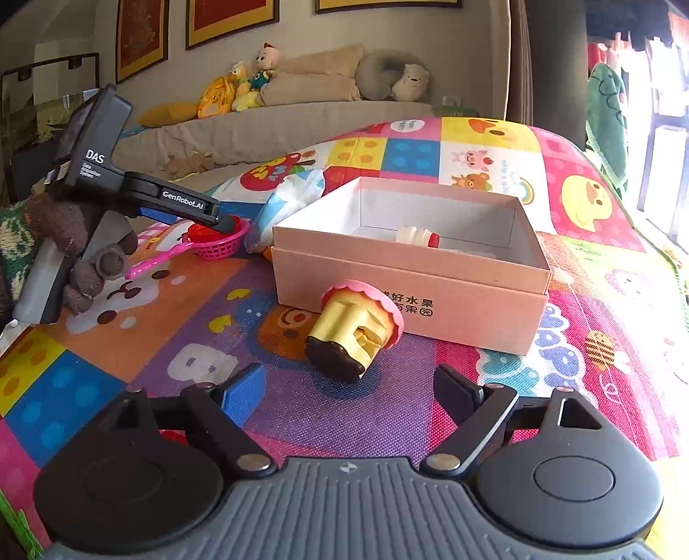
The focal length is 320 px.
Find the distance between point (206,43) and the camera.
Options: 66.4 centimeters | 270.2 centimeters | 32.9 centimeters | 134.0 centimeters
134.0 centimeters
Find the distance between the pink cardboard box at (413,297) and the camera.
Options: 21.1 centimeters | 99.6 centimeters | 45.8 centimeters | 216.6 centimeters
21.1 centimeters
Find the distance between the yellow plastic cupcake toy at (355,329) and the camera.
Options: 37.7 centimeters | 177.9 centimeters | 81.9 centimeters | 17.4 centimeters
17.4 centimeters
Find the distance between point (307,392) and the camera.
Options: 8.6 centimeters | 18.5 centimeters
18.5 centimeters
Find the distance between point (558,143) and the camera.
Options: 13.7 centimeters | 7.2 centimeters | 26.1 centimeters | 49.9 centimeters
49.9 centimeters
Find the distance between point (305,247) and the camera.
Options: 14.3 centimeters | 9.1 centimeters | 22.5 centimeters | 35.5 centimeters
22.5 centimeters
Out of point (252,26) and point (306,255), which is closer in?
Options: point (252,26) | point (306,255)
point (306,255)
